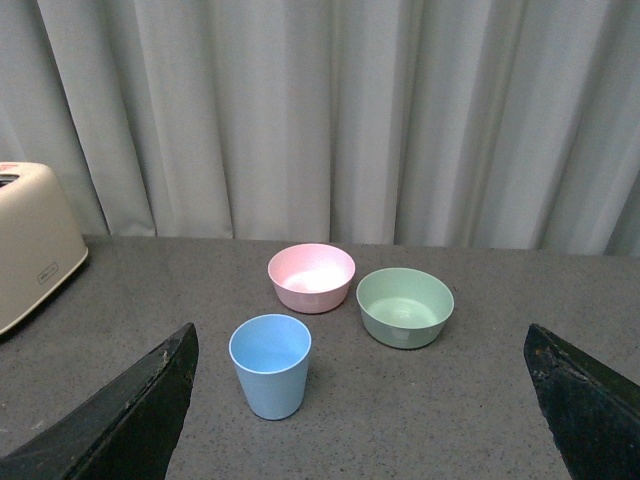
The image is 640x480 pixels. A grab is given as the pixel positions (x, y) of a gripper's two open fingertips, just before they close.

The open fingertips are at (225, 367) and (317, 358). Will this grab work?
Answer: Yes

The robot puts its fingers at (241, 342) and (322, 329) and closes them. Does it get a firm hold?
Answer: No

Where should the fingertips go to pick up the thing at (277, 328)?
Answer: [[225, 369], [317, 358]]

